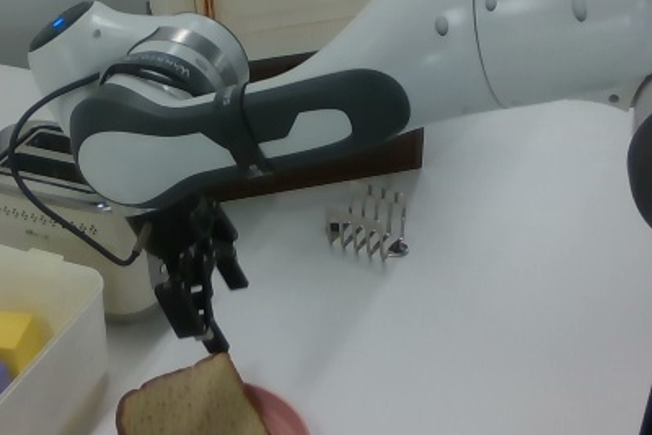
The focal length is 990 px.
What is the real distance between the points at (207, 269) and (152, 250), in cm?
5.7
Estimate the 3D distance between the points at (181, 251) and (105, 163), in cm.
20.5
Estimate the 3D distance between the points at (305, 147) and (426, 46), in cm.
10.3
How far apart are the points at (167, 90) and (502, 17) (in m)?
0.240
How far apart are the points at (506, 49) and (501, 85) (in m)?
0.027
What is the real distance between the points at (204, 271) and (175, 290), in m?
0.047
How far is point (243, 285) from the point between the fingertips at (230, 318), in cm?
4.4
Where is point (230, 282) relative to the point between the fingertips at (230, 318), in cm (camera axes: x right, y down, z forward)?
0.1, -3.2, 3.2
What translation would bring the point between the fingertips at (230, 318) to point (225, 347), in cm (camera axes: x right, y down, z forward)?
-0.6, 2.1, -4.6
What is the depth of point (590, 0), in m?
0.581
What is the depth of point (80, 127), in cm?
71.9
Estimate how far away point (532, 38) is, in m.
0.598
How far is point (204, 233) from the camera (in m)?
0.898
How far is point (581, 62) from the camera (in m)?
0.596
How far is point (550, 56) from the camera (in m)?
0.599
